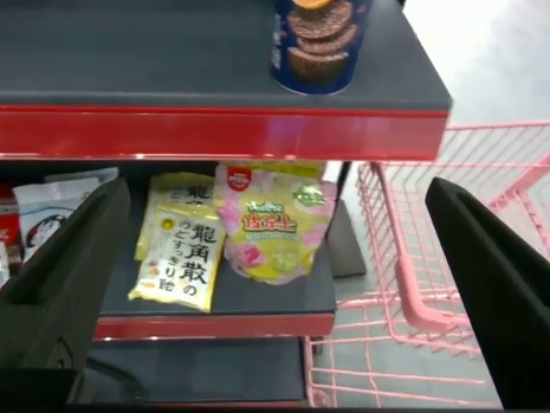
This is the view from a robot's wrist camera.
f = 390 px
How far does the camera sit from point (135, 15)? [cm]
Approximately 35.5 centimetres.
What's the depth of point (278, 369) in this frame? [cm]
95.2 centimetres, roughly.
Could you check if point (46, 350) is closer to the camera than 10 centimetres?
Yes.
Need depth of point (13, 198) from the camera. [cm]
That's 67.6 centimetres.
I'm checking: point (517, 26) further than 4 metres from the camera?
No.
